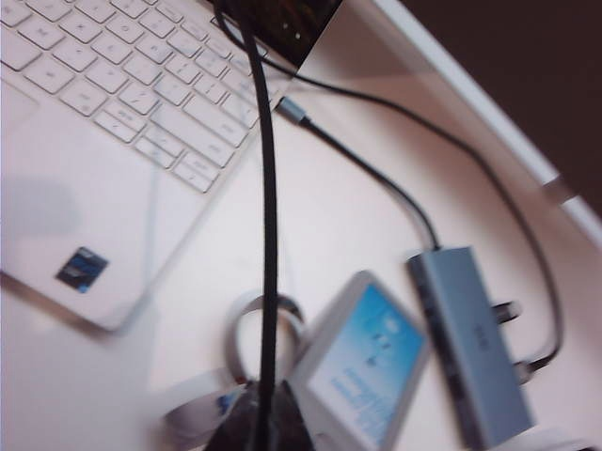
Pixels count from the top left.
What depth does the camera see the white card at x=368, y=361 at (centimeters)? 23.3 cm
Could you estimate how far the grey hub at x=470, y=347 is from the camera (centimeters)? 26.8 cm
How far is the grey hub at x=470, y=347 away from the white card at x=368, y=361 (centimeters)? 7.7 cm
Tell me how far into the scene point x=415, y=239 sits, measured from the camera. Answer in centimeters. 30.5 cm
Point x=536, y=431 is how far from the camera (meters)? 0.286 m
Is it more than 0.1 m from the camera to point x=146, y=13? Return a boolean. true
